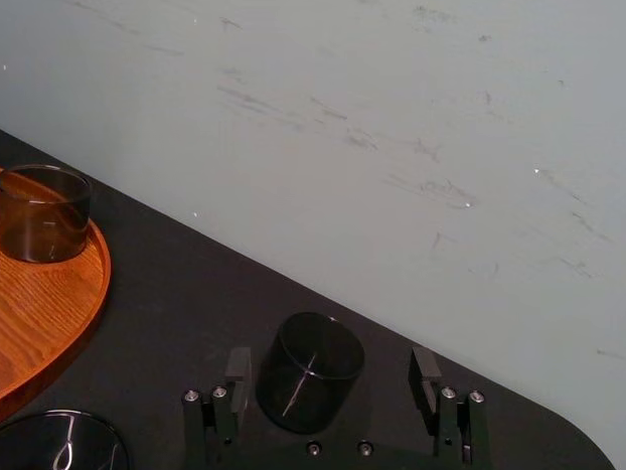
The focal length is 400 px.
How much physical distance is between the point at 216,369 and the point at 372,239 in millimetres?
211

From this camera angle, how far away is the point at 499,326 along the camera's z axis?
0.421 meters

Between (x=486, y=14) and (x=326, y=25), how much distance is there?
140 mm

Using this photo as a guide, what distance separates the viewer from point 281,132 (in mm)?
421

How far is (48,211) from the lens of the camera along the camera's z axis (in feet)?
1.043

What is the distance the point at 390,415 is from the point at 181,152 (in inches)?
14.05

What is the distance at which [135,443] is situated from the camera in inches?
9.37

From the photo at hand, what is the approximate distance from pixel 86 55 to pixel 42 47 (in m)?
0.062

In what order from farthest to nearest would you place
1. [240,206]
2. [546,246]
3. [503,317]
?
[240,206], [503,317], [546,246]

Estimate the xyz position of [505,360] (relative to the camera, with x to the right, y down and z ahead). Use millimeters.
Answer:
(214, 140, 433)

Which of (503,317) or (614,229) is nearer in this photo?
(614,229)

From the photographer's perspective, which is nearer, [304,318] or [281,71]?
[304,318]

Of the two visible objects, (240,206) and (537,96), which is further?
(240,206)

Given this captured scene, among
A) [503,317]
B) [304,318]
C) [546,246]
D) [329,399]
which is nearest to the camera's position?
[329,399]

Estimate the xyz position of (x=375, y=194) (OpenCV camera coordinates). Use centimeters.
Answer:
(6.6, -4.2, 41.4)

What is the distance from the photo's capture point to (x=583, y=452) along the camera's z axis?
0.390 meters

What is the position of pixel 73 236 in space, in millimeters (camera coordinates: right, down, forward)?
(-208, 1, 344)

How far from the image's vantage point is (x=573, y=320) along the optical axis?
397 mm

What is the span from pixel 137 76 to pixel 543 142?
1.404ft

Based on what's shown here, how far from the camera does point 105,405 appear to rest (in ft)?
0.828

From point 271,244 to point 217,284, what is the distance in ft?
0.292

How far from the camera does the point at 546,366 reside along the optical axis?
42.2cm

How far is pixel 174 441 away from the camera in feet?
0.813
